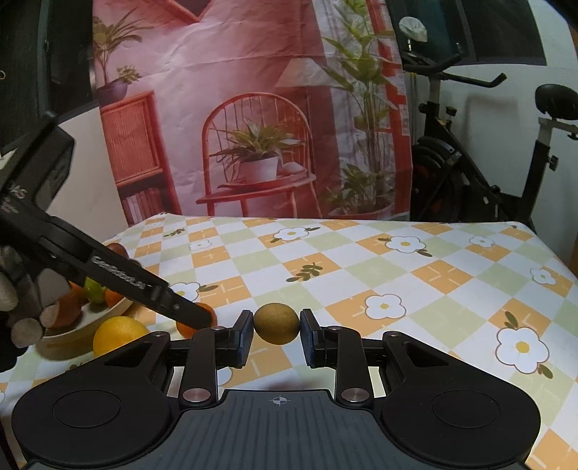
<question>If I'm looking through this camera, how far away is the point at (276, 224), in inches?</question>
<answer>19.1in</answer>
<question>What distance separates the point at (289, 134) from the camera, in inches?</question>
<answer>36.6in</answer>
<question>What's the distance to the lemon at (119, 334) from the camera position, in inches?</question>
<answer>6.9in</answer>
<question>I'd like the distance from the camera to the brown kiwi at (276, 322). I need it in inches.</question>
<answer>5.4in</answer>
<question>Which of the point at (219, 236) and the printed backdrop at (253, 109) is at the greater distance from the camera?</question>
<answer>the printed backdrop at (253, 109)</answer>
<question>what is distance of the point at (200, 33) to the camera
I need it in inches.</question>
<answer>26.9in</answer>
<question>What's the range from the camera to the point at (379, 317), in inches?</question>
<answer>8.8in</answer>
